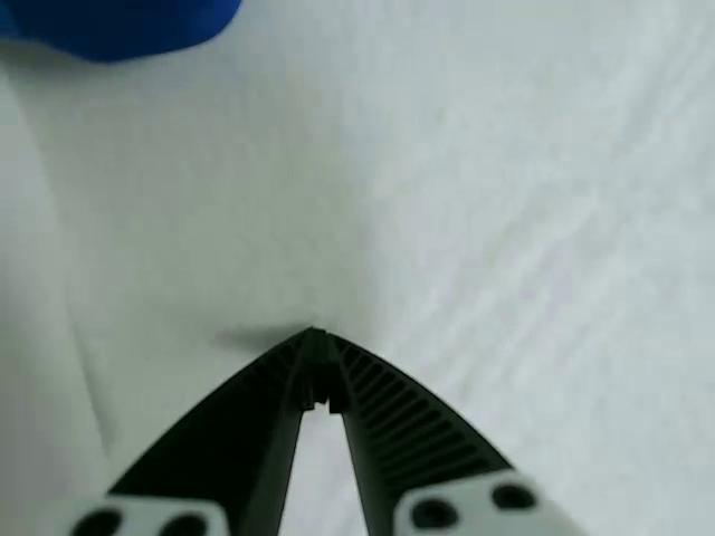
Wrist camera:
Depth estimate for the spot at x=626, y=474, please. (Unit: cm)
13.4 centimeters or so.
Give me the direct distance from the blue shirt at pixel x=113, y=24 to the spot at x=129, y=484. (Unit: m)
Estimated: 0.087 meters.
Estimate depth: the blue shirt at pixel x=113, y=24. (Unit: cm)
Maybe 10.2 centimeters.
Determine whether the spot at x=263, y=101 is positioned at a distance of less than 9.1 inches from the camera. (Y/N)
Y
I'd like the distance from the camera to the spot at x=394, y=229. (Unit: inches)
Maybe 4.8 inches.
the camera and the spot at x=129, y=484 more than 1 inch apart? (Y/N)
Y
